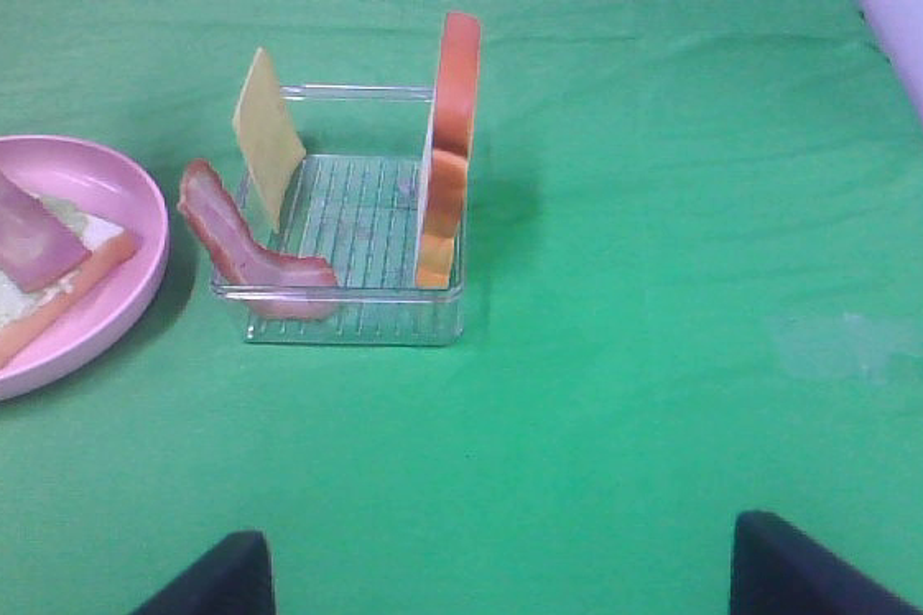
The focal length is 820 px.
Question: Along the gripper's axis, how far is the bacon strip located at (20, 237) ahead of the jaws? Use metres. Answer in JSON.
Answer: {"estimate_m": 0.364}

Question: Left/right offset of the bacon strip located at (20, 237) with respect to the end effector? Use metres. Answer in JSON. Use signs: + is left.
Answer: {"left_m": 0.255}

